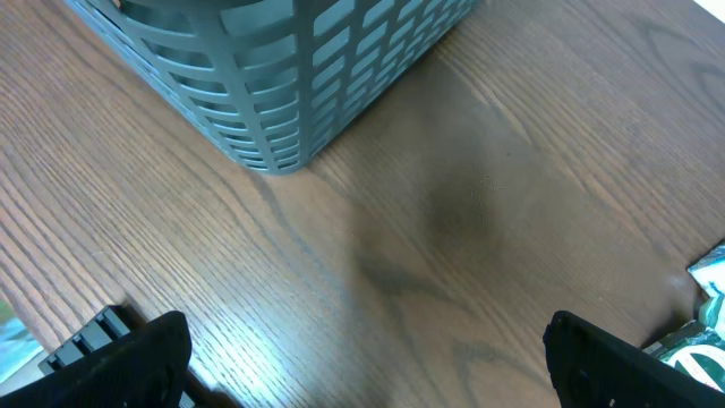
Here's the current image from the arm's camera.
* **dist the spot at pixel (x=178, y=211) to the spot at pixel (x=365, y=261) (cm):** 17
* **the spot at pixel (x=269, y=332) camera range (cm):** 31
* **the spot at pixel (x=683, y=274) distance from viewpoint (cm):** 37
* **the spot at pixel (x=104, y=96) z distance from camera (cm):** 35
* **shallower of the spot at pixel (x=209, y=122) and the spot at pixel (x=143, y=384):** spot at pixel (x=143, y=384)
